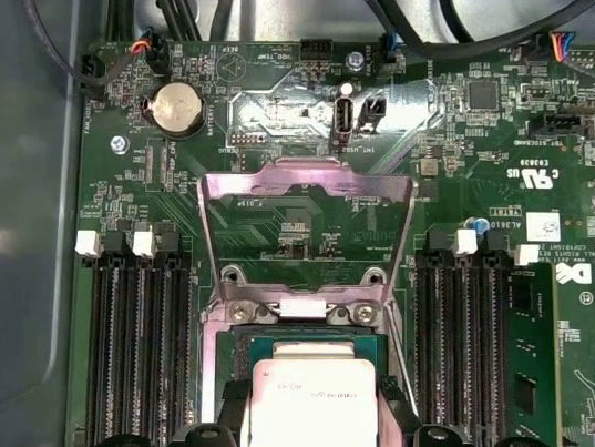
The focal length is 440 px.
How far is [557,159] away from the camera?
17.6 centimetres

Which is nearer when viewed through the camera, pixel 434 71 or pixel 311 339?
pixel 311 339

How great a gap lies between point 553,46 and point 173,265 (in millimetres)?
163

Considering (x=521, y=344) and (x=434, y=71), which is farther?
(x=434, y=71)

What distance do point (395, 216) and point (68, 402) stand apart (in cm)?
14.5

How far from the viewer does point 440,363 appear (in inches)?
6.56

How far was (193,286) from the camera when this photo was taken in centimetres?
17.0

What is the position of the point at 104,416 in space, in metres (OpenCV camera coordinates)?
(-0.073, 0.073, 0.165)

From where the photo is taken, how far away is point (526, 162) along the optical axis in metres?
0.18

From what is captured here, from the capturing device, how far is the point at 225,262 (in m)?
0.17

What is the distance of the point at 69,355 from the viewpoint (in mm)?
168

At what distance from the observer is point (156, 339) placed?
6.57 inches

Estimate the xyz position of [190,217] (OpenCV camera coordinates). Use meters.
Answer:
(-0.042, -0.002, 0.173)

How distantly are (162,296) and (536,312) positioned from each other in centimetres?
13.3

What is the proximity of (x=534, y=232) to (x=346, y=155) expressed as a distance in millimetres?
80

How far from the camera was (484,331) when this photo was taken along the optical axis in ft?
0.54
